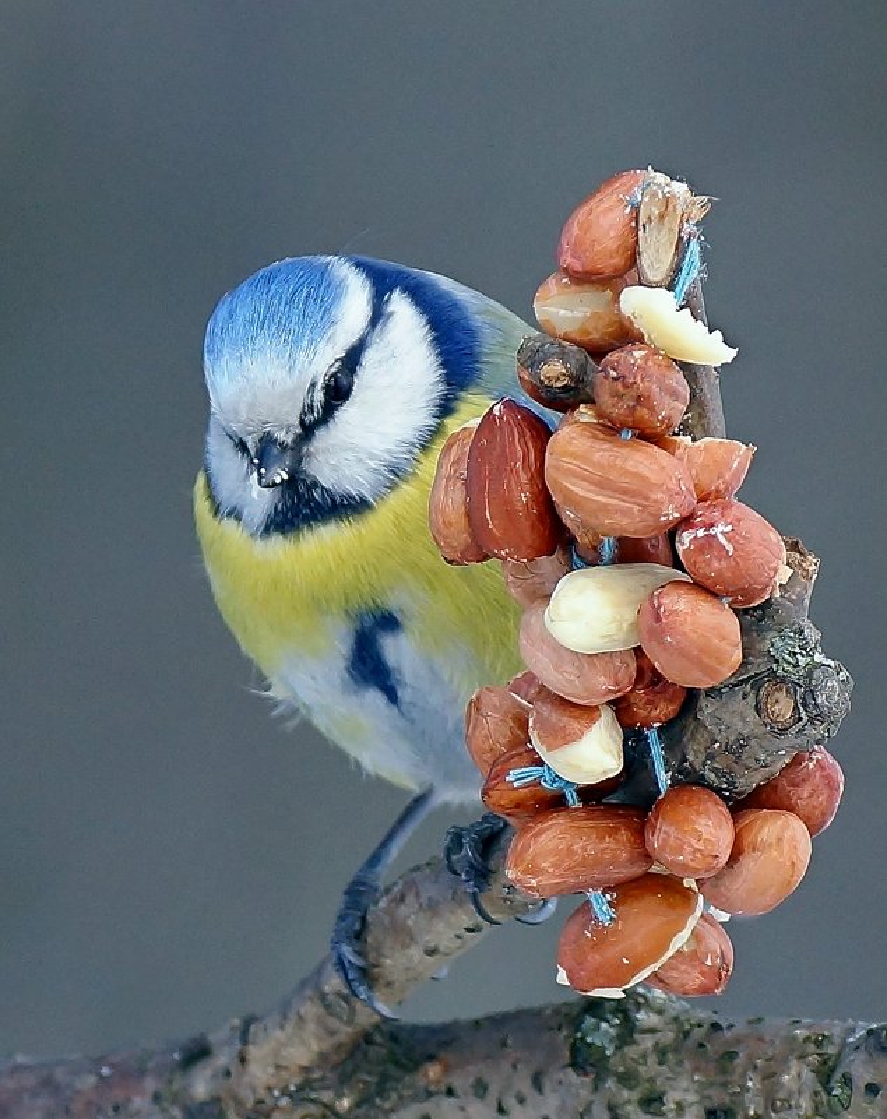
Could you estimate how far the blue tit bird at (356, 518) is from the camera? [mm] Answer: Close to 202 millimeters.
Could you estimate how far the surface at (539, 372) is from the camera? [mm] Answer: Close to 141 millimeters.
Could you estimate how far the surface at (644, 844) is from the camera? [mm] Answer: Close to 145 millimeters.
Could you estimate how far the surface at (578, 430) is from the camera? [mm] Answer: Close to 139 millimeters.
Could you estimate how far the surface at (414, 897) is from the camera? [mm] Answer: Close to 191 millimeters.
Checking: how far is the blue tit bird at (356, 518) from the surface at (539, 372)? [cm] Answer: About 6.3 centimeters apart.
